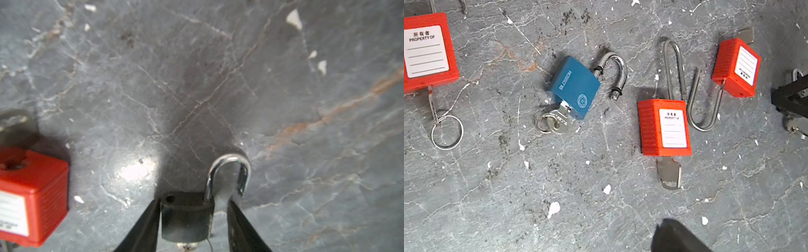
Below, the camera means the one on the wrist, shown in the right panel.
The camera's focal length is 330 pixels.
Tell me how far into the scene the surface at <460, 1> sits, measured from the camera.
Roughly 22.2 cm

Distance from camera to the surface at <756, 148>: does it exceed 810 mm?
No

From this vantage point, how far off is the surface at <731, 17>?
Roughly 42.1 cm

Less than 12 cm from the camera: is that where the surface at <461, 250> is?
No

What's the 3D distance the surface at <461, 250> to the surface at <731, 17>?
Roughly 36.6 cm

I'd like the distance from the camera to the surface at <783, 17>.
Roughly 48.3 cm

